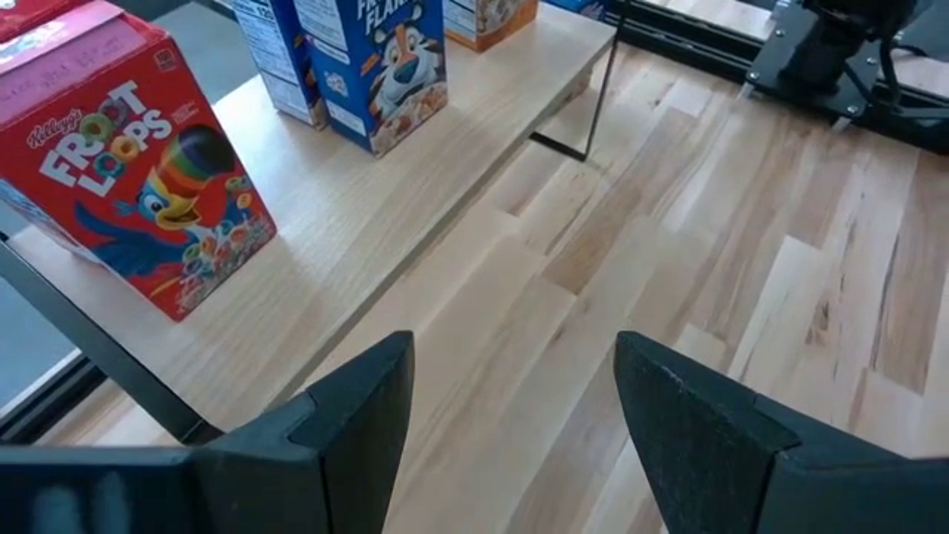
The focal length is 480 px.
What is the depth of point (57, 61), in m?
0.159
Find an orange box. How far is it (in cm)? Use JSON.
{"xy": [479, 31], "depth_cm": 35.6}
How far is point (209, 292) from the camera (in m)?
0.252
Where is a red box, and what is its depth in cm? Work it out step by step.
Pixel: (123, 177)
Edges: (35, 28), (192, 307)
Apparent size = √((192 - 35)² + (307 - 28)²) = 320 px
Physical size ≈ 13.0 cm
Depth = focal length · physical size / apparent size = 480 · 13.0 / 320 = 19.5 cm
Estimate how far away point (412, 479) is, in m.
0.343
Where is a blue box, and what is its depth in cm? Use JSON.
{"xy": [374, 37], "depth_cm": 25.1}
